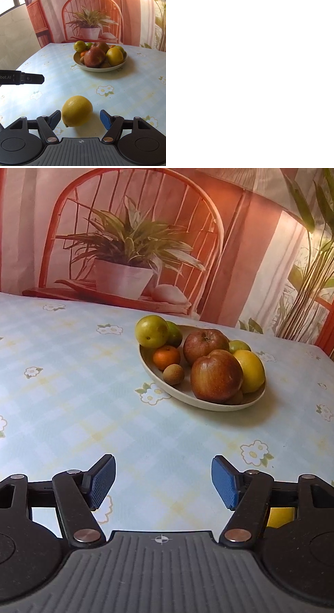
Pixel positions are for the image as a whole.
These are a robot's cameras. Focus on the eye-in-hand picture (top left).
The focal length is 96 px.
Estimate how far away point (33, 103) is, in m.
0.247
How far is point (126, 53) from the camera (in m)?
0.292
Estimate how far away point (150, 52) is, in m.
0.342
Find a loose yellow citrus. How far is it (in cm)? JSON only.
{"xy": [76, 110], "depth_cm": 13.1}
